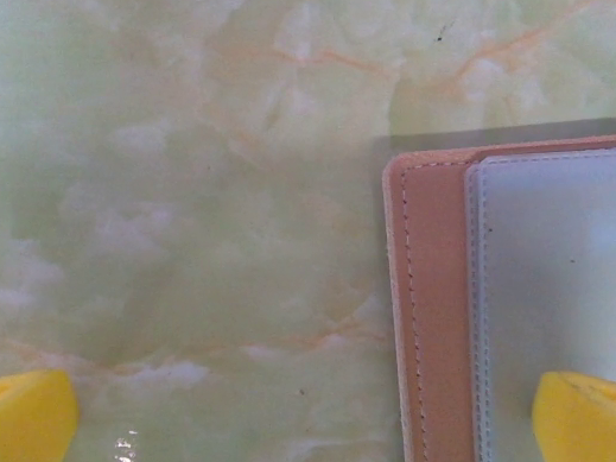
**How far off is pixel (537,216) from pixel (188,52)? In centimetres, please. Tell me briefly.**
Going straight from pixel (188,52) to pixel (537,216) covers 7.8cm.

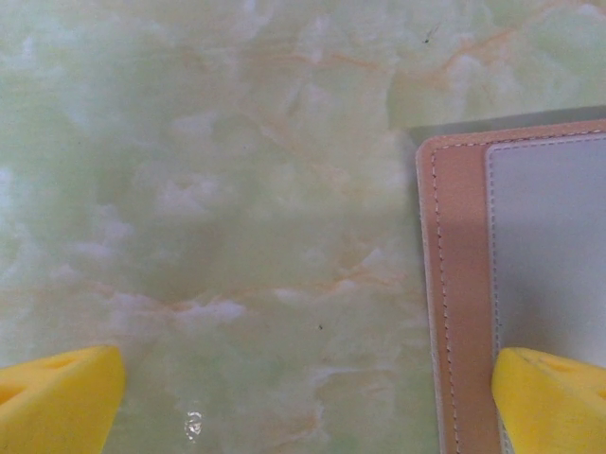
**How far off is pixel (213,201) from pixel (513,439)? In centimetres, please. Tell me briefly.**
Going straight from pixel (513,439) to pixel (213,201) covers 9.2cm.

